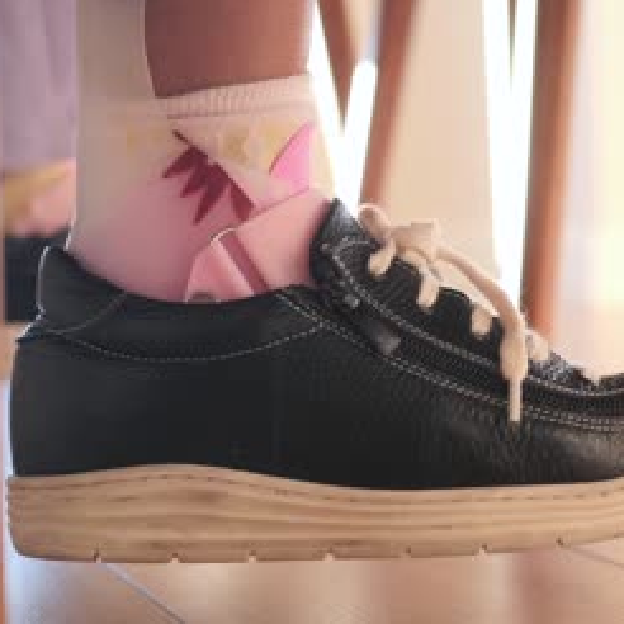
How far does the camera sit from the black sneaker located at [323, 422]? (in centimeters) 54.4cm
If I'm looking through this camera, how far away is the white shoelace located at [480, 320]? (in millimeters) 558mm
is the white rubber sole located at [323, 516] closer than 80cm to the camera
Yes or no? Yes
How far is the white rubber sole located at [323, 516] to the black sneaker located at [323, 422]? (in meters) 0.026m
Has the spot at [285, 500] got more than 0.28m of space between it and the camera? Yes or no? Yes
